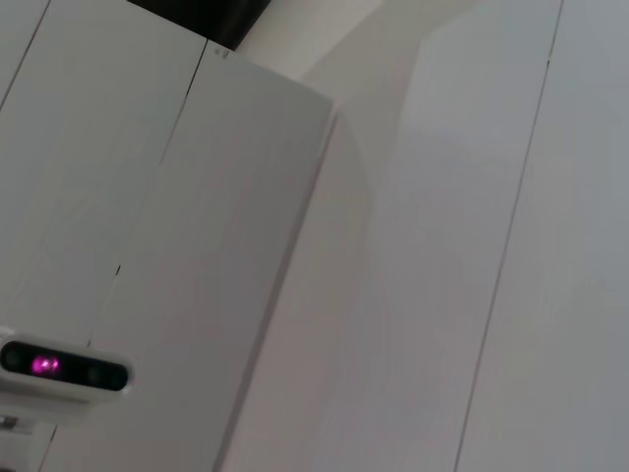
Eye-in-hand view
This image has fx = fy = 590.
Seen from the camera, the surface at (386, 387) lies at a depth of 89.4 cm.
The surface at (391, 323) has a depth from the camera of 94.5 cm.
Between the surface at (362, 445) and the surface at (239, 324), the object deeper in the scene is the surface at (239, 324).
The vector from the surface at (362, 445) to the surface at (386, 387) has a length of 9.5 cm.
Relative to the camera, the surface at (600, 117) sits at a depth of 70.8 cm.
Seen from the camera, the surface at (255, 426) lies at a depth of 131.6 cm.
